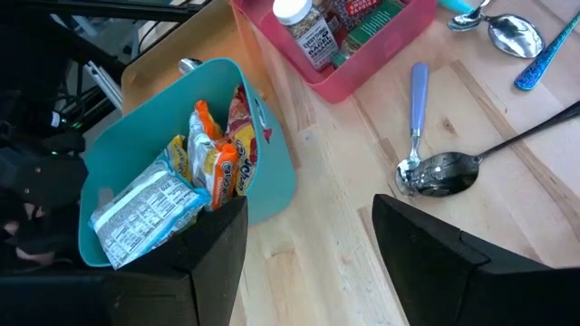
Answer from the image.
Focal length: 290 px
Input: Tell me how far it is between the spot at pixel (464,268) and the white-capped bottle seen at (304,26). Use centimeters. Digits only.
Output: 32.8
Input: Depth reading at the spot at pixel (198,117)? Use centimeters. Digits only.
Output: 37.0
Input: The spot at pixel (278,176) from the spot at pixel (92,179), distance? Use centimeters. Digits only.
Output: 27.4
Input: Estimate the distance between the camera and the white-capped bottle seen at (304,26). Use centimeters. Digits only.
Output: 34.0
Input: What's the camera's distance to the spot at pixel (91,117)? Use centimeters. Digits only.
Output: 66.5
